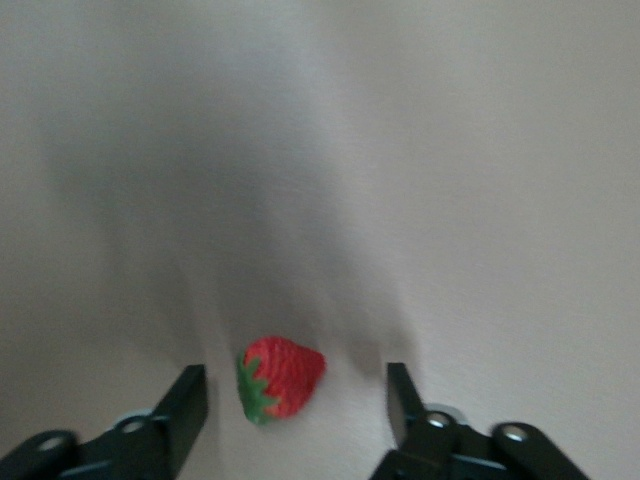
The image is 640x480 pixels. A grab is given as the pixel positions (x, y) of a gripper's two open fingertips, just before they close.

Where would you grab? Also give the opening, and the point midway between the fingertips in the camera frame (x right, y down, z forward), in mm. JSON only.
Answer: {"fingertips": [[200, 397], [355, 357]], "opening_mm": 68, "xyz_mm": [-19, 58, 165]}

